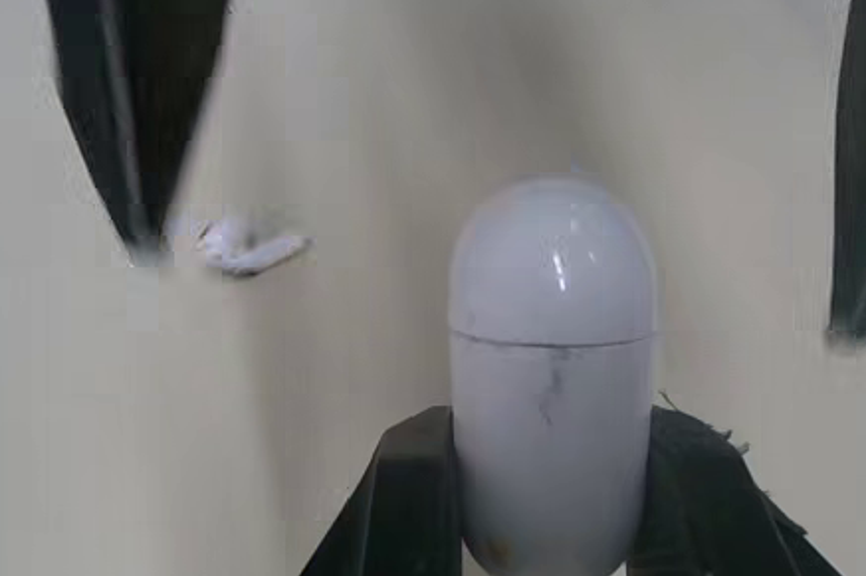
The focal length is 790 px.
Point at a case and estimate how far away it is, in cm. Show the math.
Location: (551, 381)
Edges: (450, 386), (652, 386)
Apparent span = 652 - 450 = 202 px
True span: about 2.0 cm
Depth = focal length * true span / apparent span = 790 * 2.0 / 202 = 7.8 cm
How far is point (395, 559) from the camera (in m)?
0.07
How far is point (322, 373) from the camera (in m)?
0.20
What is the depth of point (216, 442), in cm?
20.2
